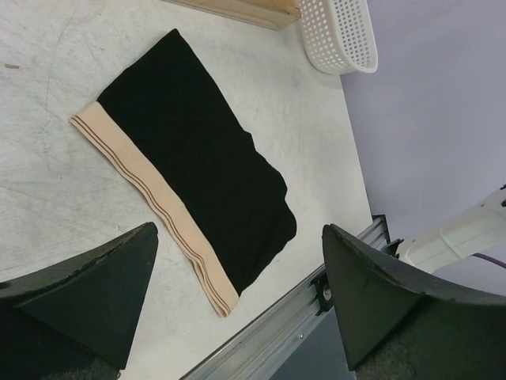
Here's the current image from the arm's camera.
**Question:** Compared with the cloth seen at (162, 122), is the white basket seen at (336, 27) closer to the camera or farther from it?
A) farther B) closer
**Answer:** A)

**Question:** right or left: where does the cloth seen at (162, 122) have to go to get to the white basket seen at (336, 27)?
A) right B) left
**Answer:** A)

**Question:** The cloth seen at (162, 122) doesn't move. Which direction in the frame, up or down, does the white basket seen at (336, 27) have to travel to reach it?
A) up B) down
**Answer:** B)

